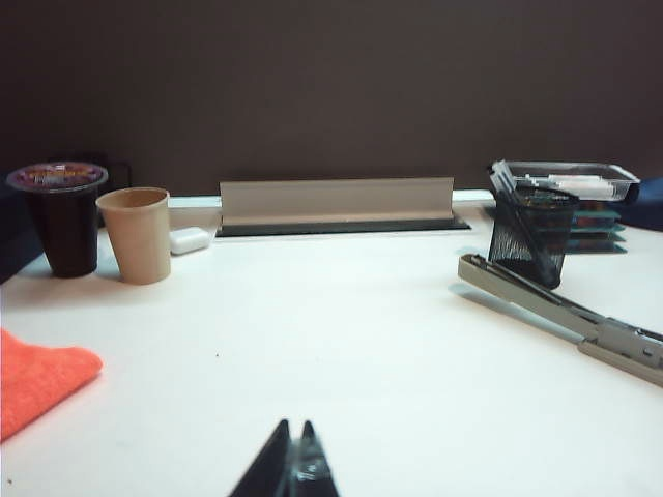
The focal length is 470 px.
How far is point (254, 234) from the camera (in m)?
0.666
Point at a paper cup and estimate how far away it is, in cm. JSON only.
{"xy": [135, 212], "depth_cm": 47.8}
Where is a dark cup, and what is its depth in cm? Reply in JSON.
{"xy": [58, 191], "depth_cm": 47.1}
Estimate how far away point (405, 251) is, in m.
0.619
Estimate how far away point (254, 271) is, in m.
0.556
